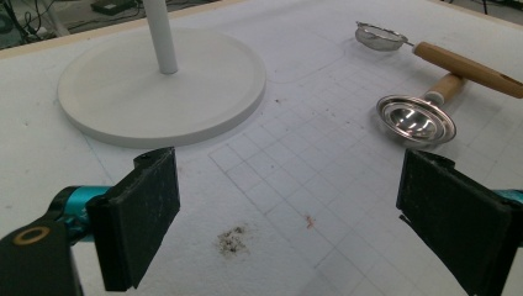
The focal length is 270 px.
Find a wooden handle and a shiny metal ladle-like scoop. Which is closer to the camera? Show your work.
Wooden handle: pixel (447, 88), depth ≈ 28.4 cm
Shiny metal ladle-like scoop: pixel (378, 38), depth ≈ 34.1 cm
Depths: 28.4 < 34.1
Answer: wooden handle
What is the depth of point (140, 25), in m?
0.386
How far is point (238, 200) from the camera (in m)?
0.195
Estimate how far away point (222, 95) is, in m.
0.263
